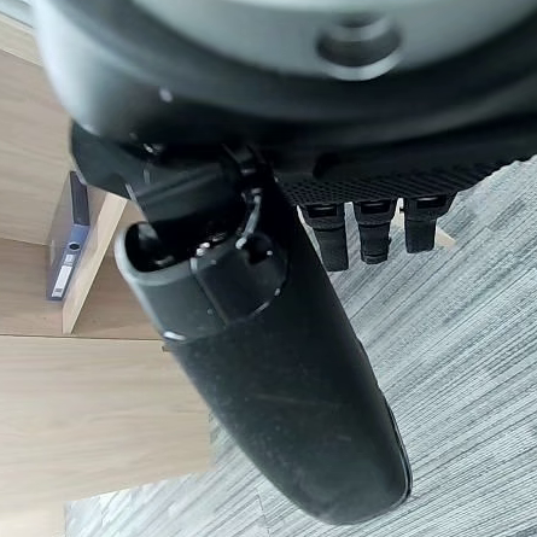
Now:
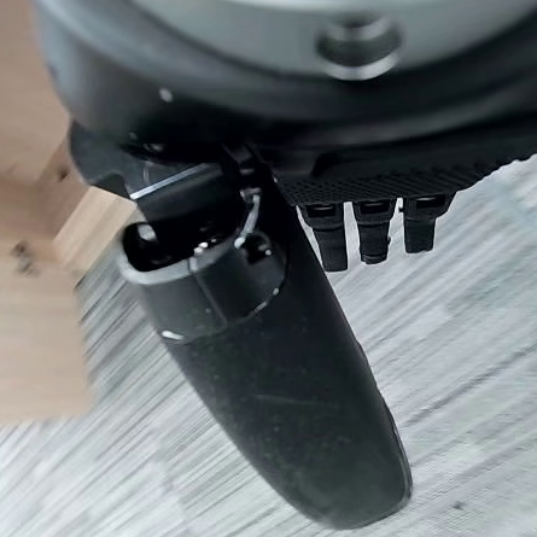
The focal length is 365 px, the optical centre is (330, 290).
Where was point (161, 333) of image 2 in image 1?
on the gripper
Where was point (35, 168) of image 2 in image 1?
hidden
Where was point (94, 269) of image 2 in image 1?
hidden
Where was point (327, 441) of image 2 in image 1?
on the gripper
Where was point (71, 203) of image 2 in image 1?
hidden
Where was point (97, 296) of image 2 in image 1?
hidden
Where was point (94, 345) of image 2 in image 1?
hidden
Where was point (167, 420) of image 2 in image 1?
[269, 489]
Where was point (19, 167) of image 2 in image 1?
hidden
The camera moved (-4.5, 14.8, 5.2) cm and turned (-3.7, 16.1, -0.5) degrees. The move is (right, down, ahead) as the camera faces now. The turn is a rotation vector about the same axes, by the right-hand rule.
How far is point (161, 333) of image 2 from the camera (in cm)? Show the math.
Same point in image 1: it moves with the camera, so can't triangulate
Depth ≈ 6.2 cm
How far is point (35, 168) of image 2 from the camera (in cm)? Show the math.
Same point in image 1: hidden, so can't triangulate
Depth ≈ 104.9 cm
